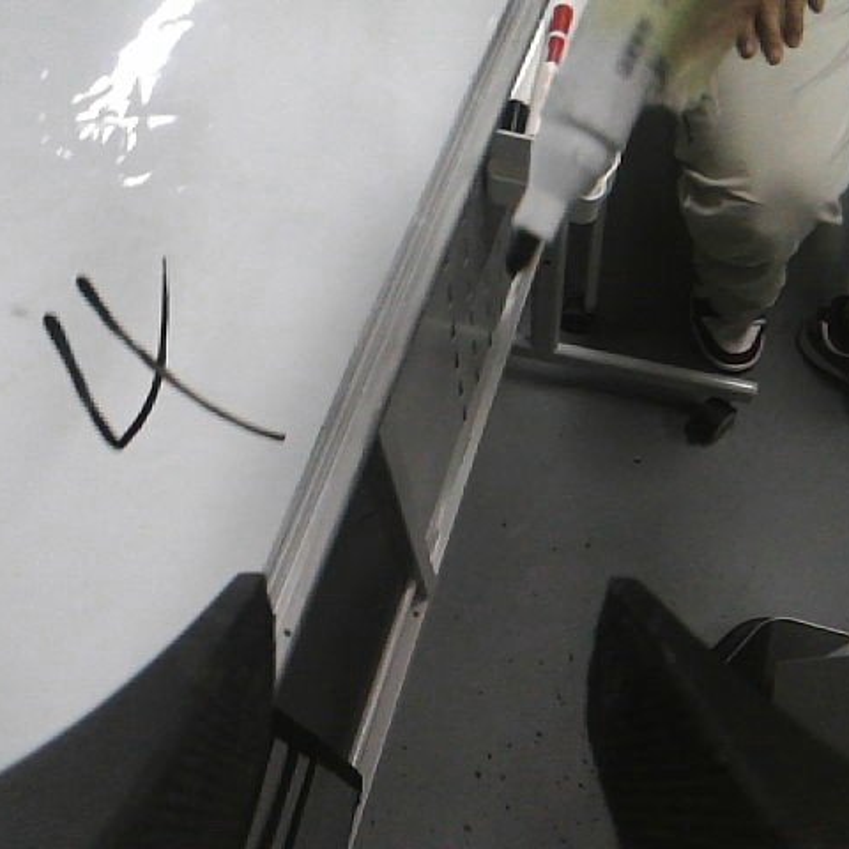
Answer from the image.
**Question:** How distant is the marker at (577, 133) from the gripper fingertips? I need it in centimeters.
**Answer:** Around 8cm, I'd say.

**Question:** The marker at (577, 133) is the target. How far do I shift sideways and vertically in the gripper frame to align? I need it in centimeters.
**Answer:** Shift 2cm to the right and 6cm up.

